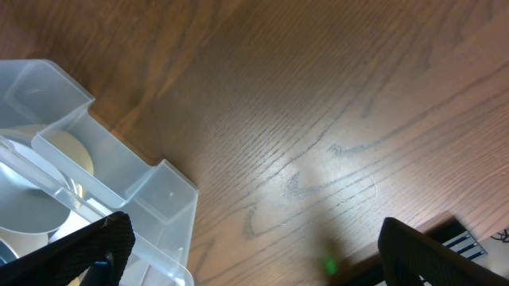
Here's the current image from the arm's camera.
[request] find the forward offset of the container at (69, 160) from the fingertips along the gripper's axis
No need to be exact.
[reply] 0.12 meters
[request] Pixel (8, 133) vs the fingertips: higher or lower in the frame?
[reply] Higher
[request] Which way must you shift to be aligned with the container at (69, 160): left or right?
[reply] Left
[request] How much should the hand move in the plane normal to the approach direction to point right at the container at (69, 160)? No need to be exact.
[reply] Left 0.15 meters, down 0.03 meters
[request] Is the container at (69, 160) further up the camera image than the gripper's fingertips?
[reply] Yes
